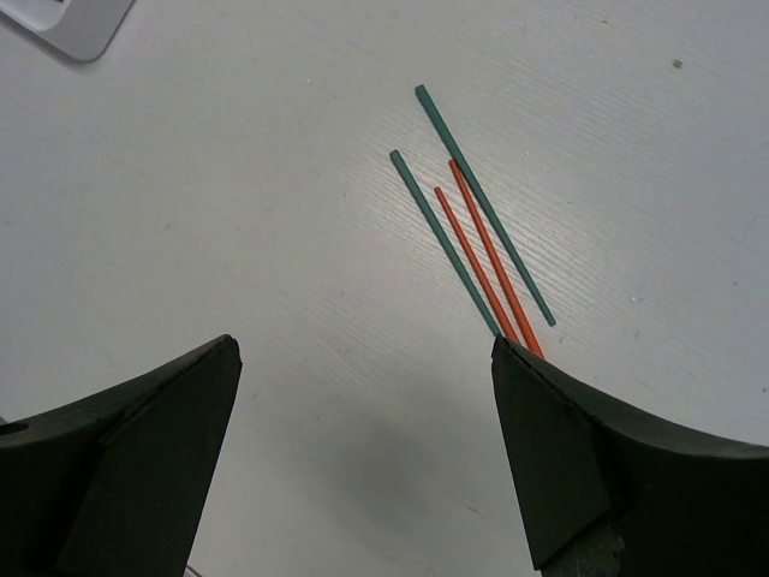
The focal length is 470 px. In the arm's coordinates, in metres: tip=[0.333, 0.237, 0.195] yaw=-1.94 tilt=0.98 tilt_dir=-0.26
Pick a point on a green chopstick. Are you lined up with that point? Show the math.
Green chopstick: pixel (423, 95)
Where the gripper would land if it went straight down: (416, 341)
Error right in the image ≈ 0.005 m
Error up in the image ≈ 0.172 m
Image right, in the arm's axes = (cos(yaw), sin(yaw)) = (cos(-1.94), sin(-1.94)) = (-0.361, -0.933)
Image up, in the arm's axes = (-sin(yaw), cos(yaw)) = (0.933, -0.361)
Move = error right * image right + error up * image up = 0.005 * (-0.361, -0.933) + 0.172 * (0.933, -0.361) = (0.159, -0.067) m
Target = tip + move = (0.333, 0.237) + (0.159, -0.067) = (0.492, 0.170) m
Distance to move = sqrt(0.159^2 + (-0.067)^2) = 0.173 m
Lined up (within 0.02 m)? 0.173 >= 0.02, so no
